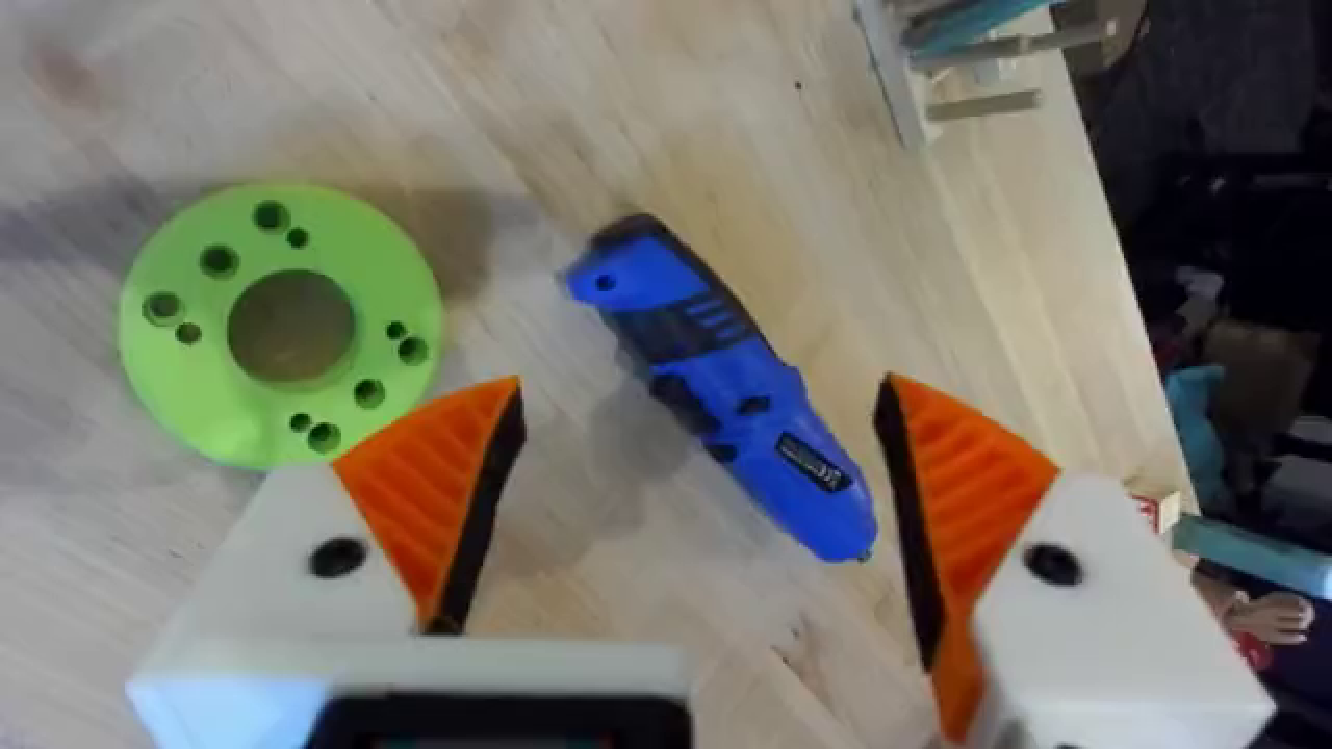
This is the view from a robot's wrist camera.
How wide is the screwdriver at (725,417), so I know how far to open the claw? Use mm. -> ~46 mm
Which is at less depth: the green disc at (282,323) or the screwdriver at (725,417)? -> The green disc
